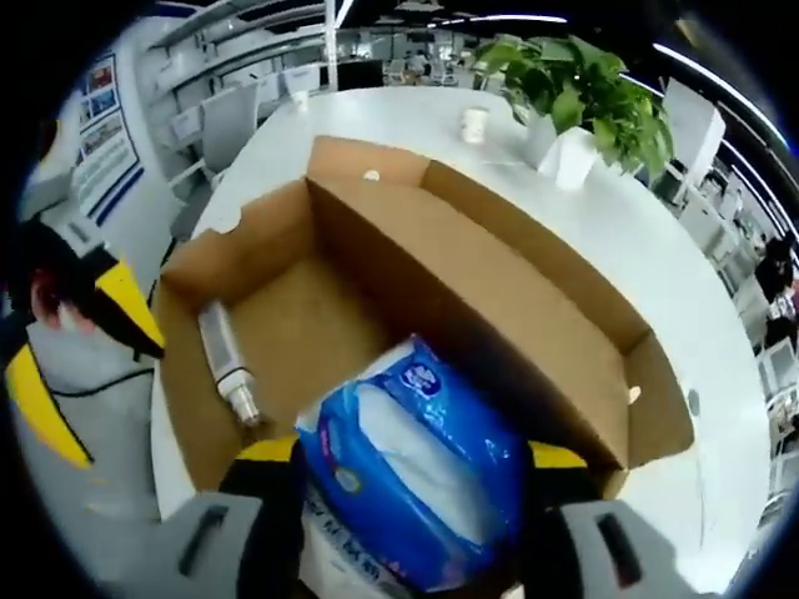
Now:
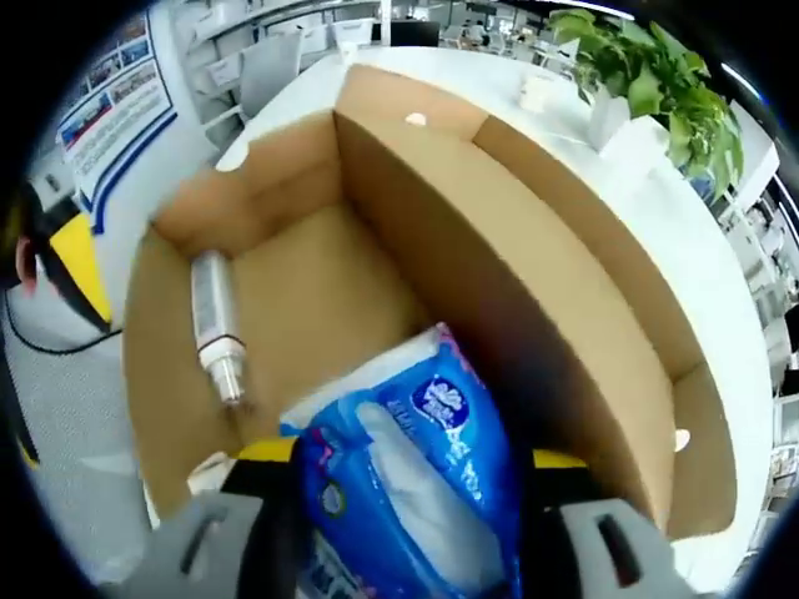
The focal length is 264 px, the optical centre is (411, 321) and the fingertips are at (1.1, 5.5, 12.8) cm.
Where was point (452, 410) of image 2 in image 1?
[429, 382]
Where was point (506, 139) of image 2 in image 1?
[448, 179]
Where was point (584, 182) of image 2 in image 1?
[520, 209]
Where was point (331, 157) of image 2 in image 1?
[307, 215]
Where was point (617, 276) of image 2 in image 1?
[559, 281]
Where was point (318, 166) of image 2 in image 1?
[297, 223]
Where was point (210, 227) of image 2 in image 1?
[212, 280]
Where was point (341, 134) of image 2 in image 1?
[313, 196]
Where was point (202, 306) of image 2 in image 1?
[214, 346]
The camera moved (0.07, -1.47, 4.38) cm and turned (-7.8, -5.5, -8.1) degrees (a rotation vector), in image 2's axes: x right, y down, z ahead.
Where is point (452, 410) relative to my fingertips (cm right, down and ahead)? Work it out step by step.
In image 1: (429, 382)
Lens distortion: small
Without the rotation = (429, 382) rotated by (7.8, 5.5, 8.1) degrees = (448, 349)
Shift in y = 349 - 410 = -61 px
Pixels from centre = 349 - 321 = 28 px
Depth = (focal length × move down - pixels from centre × move ahead) / shift = (264 × (-1.47) - 28 × 4.38) / (-61) = (-388.08 - 122.64) / (-61) = -510.72 / (-61) = 8.4 cm
Right of the camera ≈ 1.4 cm
Down from the camera ≈ 3.0 cm
Offset = (right, down, depth) - fingertips = (1.4, 3.0, 8.4) - (1.1, 5.5, 12.8) = (0.3, -2.5, -4.4) cm
Would closing now pinch that exact spot? no
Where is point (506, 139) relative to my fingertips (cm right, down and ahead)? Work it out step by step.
In image 1: (448, 179)
Lens distortion: too large to triangulate
Depth by eye ≈ 18.9 cm
Right of the camera ≈ 8.8 cm
Down from the camera ≈ -16.9 cm
Offset = (right, down, depth) - fingertips = (8.8, -16.9, 18.9) - (1.1, 5.5, 12.8) = (7.7, -22.4, 6.1) cm
Would closing now pinch that exact spot? no
